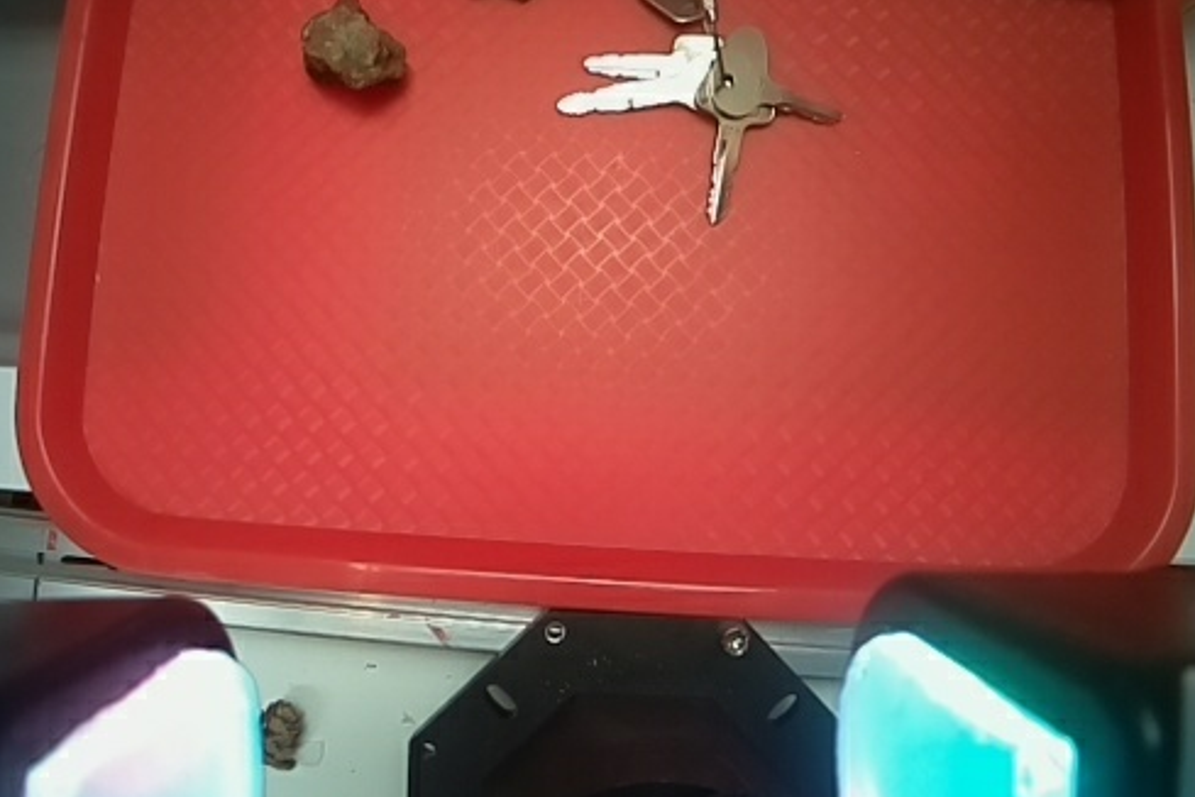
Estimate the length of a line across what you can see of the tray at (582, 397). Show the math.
Actual size: about 41.0 cm
Edge pixels: (48, 158), (1190, 222)
Size in the image = sqrt((1190 - 48)^2 + (222 - 158)^2) = 1144 px
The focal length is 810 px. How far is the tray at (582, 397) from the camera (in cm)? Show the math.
Depth = focal length * actual size / size in the image = 810 * 41.0 / 1144 = 29.0 cm
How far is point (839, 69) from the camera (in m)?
0.290
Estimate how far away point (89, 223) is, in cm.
29.4
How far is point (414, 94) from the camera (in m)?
0.296
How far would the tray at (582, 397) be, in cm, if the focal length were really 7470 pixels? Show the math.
Depth = focal length * actual size / size in the image = 7470 * 41.0 / 1144 = 267.7 cm
